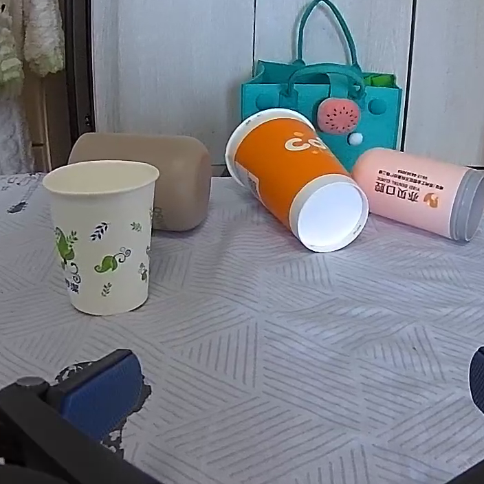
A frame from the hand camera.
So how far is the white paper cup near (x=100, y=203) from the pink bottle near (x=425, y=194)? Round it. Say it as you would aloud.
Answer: twenty-five centimetres
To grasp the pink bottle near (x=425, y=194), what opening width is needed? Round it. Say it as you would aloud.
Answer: six centimetres
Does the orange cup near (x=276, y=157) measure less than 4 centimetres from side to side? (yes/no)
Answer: no
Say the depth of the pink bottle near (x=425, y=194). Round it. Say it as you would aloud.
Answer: forty centimetres
